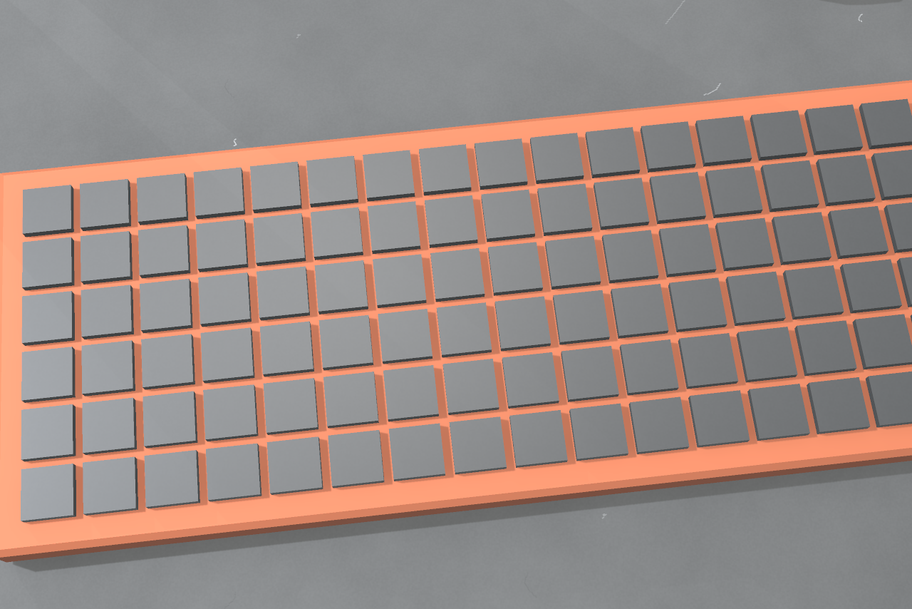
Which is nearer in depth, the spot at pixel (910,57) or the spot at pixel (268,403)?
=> the spot at pixel (268,403)
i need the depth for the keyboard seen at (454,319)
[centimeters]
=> around 39 cm
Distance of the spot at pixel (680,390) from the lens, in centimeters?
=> around 39 cm
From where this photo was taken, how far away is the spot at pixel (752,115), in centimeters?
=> around 41 cm
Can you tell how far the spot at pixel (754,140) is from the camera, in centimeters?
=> around 41 cm
